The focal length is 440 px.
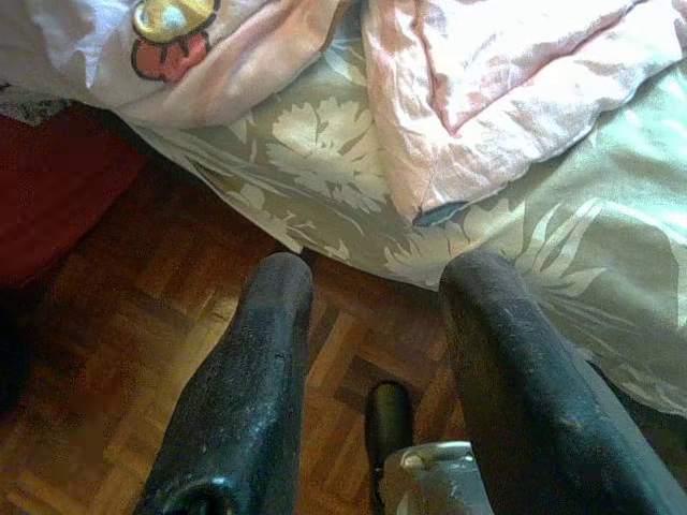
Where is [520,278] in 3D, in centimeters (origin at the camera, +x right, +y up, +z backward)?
(3.6, -0.4, -8.7)

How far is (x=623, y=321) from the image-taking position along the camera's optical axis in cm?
23.7

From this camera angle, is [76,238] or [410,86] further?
[76,238]

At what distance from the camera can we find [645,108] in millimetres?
181

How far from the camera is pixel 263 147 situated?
0.274 meters

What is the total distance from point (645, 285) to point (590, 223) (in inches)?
1.85

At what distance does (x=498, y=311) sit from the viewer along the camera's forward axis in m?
0.074

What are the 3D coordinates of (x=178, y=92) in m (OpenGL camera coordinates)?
(-0.096, 0.097, -0.252)

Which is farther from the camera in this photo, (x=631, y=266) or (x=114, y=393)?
(x=114, y=393)

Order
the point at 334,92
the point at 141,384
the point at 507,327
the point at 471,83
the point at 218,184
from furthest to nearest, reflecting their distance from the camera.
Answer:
the point at 141,384
the point at 218,184
the point at 334,92
the point at 471,83
the point at 507,327

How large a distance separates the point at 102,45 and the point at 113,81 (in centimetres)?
2.1

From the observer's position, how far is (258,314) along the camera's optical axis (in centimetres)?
7.4

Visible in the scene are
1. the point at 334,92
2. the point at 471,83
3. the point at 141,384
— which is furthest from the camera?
the point at 141,384

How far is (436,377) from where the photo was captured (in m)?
0.625

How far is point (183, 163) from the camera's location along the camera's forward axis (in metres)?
0.406

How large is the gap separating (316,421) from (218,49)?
532 mm

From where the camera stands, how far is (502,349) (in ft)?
0.222

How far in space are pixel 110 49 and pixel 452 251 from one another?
227 millimetres

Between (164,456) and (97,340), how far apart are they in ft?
2.408

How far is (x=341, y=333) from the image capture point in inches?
25.31

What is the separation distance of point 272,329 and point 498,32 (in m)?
0.178

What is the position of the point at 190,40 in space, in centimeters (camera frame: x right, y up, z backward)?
(-8.2, 11.8, -23.1)
